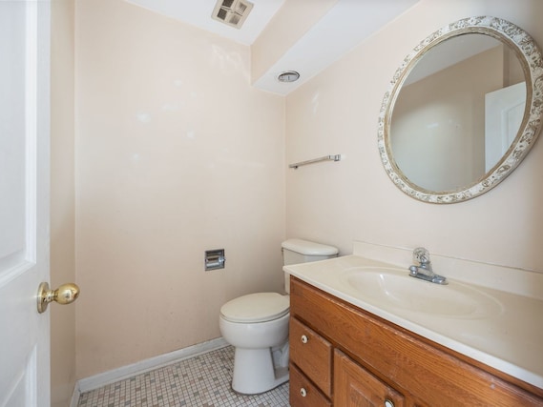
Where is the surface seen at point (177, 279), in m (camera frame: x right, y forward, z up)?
(-0.66, 1.61, -0.54)

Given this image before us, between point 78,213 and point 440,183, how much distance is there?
190 cm

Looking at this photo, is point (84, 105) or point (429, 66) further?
point (84, 105)

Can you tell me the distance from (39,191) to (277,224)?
164cm

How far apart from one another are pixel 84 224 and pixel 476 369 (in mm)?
1792

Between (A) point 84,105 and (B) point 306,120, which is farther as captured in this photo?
(B) point 306,120

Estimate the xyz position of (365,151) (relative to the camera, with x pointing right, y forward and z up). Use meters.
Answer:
(0.55, 1.32, 0.30)

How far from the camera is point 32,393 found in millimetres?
455

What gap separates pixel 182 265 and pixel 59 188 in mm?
849

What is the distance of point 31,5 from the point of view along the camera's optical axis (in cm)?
46

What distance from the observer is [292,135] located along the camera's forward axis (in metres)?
1.97

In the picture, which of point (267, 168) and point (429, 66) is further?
point (267, 168)

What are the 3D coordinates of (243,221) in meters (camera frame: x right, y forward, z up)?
(-0.23, 1.87, -0.15)

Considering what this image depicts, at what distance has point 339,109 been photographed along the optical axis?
1.50m

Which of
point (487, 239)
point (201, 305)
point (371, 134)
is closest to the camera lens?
point (487, 239)

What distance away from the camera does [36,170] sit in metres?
0.49

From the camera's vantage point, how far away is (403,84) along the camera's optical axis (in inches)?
44.5

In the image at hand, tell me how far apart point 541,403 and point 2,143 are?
3.58ft

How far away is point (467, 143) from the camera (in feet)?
3.04

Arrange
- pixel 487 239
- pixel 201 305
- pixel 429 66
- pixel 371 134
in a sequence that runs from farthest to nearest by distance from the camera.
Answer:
1. pixel 201 305
2. pixel 371 134
3. pixel 429 66
4. pixel 487 239

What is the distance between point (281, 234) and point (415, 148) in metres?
1.25

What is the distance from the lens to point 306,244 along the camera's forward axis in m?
1.59

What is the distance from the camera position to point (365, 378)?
2.46 feet
